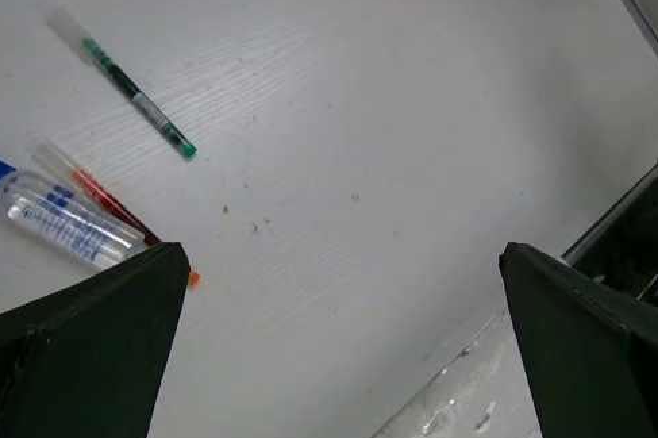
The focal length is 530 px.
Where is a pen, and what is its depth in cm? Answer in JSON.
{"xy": [61, 22], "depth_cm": 38.2}
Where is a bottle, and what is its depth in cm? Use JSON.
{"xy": [41, 207], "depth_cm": 33.1}
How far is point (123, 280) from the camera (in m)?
0.112
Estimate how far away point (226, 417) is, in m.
0.366
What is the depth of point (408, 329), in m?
0.439
